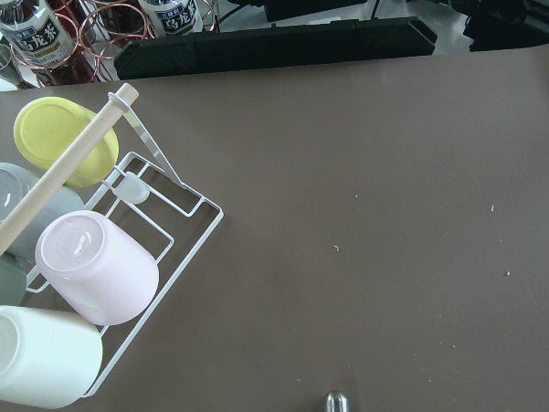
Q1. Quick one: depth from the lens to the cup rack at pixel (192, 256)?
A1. In this image, the depth of the cup rack at pixel (192, 256) is roughly 45.7cm.

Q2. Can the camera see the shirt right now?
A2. No

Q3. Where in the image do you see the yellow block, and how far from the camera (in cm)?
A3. I can't spot any yellow block.

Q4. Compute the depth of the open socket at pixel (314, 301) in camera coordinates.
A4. I don't see any open socket in this image.

